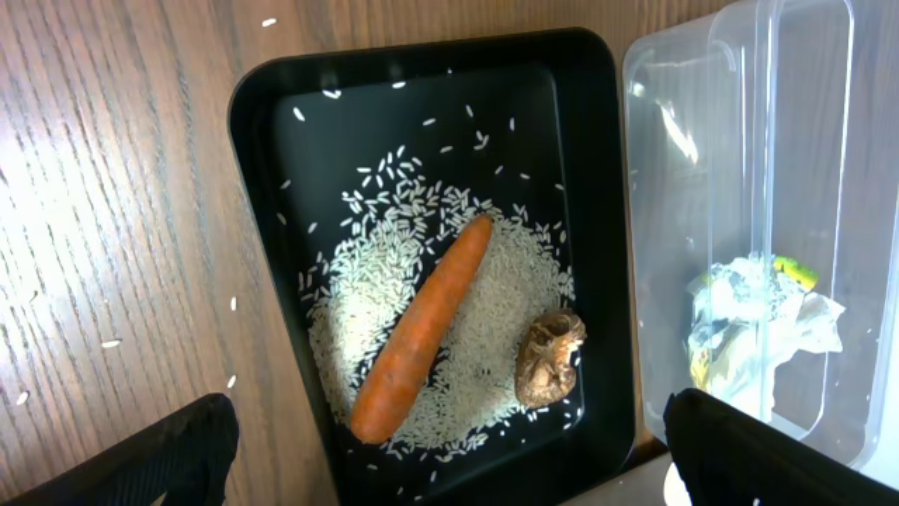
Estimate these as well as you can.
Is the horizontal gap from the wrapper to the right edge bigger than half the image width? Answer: no
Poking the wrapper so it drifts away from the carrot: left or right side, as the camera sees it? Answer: left
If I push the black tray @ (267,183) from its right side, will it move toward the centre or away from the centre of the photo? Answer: away from the centre
